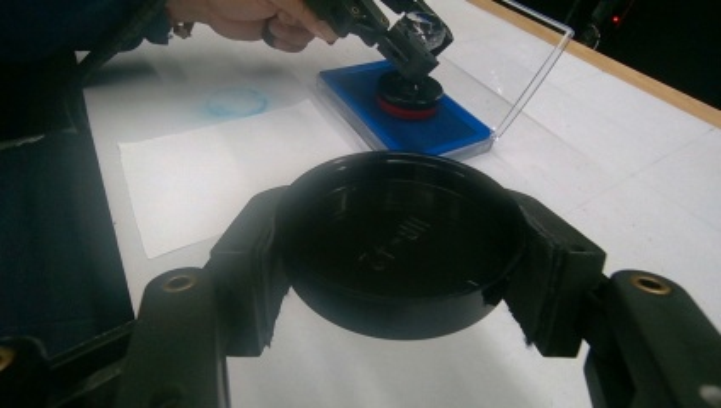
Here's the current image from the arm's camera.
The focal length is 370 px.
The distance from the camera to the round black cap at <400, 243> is 10.5 centimetres.
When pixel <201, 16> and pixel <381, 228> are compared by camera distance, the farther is pixel <201, 16>.
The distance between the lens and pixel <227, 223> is 21.8 centimetres.
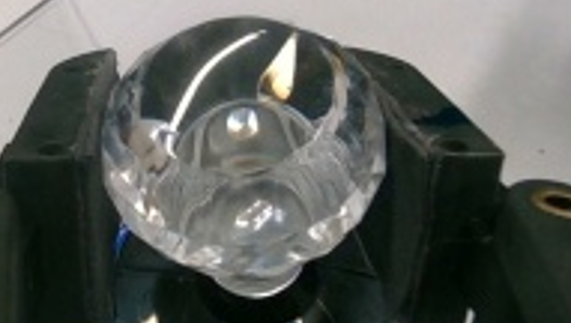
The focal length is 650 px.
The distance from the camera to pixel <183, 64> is 8.6 centimetres.
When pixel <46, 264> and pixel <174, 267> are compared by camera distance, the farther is pixel <174, 267>.
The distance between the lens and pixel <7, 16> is 35.5 centimetres.
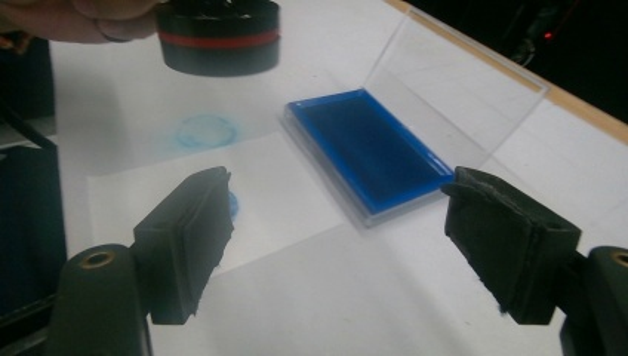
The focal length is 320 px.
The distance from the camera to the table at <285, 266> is 19.6 centimetres.
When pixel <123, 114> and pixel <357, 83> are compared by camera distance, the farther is pixel <357, 83>.
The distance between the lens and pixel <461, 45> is 25.0 centimetres.
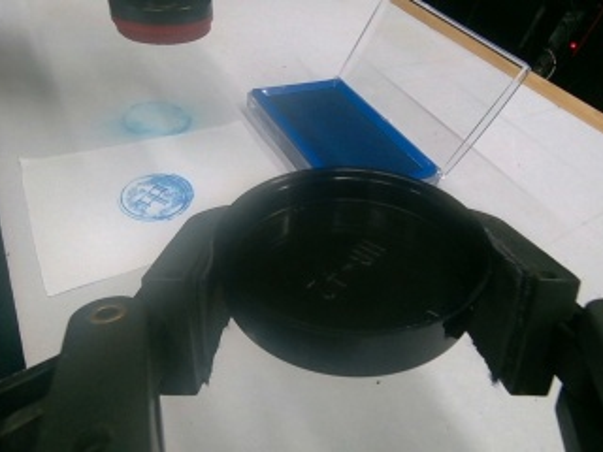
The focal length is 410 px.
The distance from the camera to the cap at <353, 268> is 10.7 centimetres.
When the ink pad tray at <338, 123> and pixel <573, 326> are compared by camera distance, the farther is the ink pad tray at <338, 123>.
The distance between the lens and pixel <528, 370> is 7.7 centimetres.
